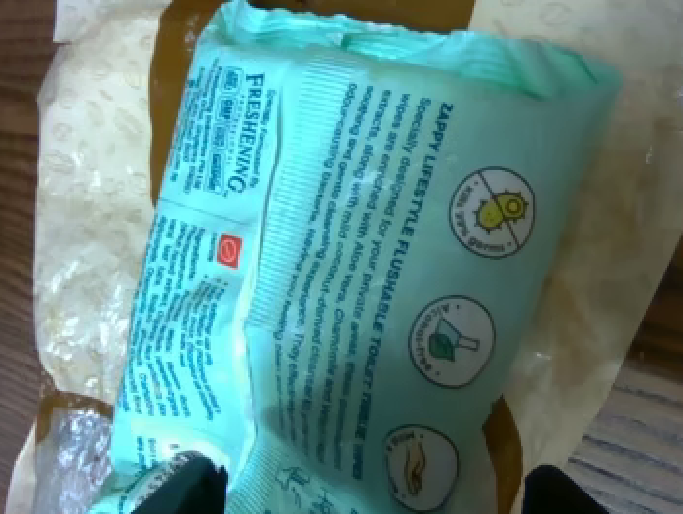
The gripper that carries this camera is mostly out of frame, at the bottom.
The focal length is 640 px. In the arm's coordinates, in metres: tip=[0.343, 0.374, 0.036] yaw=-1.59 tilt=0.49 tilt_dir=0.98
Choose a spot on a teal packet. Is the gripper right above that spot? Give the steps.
Teal packet: pixel (381, 145)
Spot straight below the gripper: (389, 495)
Offset right in the image ≈ -0.005 m
Offset up in the image ≈ 0.052 m
Image right, in the arm's axes = (cos(yaw), sin(yaw)) = (cos(-1.59), sin(-1.59)) = (-0.019, -1.000)
Image up, in the arm's axes = (-sin(yaw), cos(yaw)) = (1.000, -0.019)
Move = offset right × image right + offset up × image up = -0.005 × (-0.019, -1.000) + 0.052 × (1.000, -0.019) = (0.052, 0.004) m
New position = tip + move = (0.343, 0.374) + (0.052, 0.004) = (0.395, 0.378) m
Distance to move = √(0.052² + 0.004²) = 0.052 m
Lined up (within 0.02 m)? 0.052 ≥ 0.02, so no
